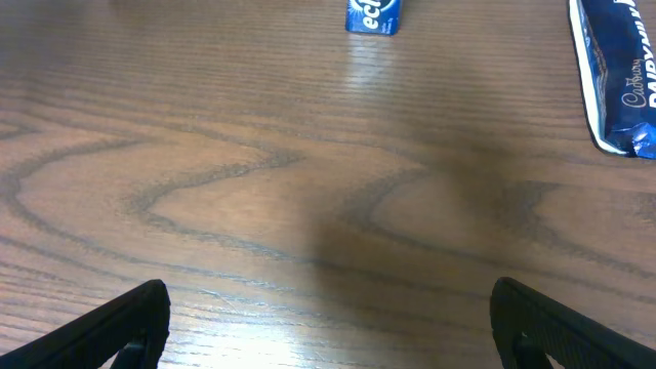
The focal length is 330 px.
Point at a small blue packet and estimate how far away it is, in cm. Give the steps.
Position in the image: (381, 16)
Edge pixels: (346, 17), (399, 17)
Apparent span = 399 - 346 = 53 px
Real span ~ 3.7 cm
Depth = focal length * real span / apparent span = 330 * 3.7 / 53 = 23.0 cm
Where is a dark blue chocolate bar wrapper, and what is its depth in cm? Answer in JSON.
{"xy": [609, 32], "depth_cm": 21.4}
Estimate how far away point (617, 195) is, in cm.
19.5
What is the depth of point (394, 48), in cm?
24.0
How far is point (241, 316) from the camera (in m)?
0.186
